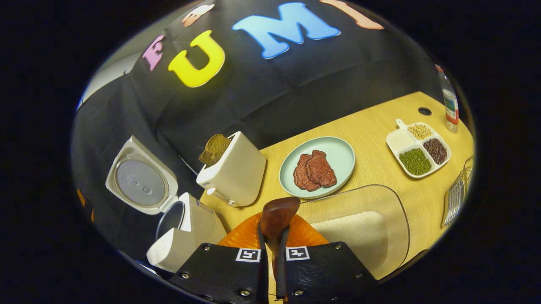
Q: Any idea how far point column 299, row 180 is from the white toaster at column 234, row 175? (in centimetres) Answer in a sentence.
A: Measured in 3D, the distance from point column 299, row 180 to the white toaster at column 234, row 175 is 16.3 cm.
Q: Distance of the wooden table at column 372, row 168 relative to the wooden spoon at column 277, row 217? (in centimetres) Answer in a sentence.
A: The wooden spoon at column 277, row 217 and the wooden table at column 372, row 168 are 27.1 cm apart.
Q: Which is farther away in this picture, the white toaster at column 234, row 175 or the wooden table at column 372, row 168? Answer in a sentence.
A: Measured from the camera, the farther of the white toaster at column 234, row 175 and the wooden table at column 372, row 168 is the white toaster.
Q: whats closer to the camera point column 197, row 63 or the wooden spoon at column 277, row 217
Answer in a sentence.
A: Of the two, point column 197, row 63 and the wooden spoon at column 277, row 217, the one nearest the camera is the wooden spoon at column 277, row 217.
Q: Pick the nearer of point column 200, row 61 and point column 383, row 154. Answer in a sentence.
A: Measured from the camera, the closer of point column 200, row 61 and point column 383, row 154 is point column 383, row 154.
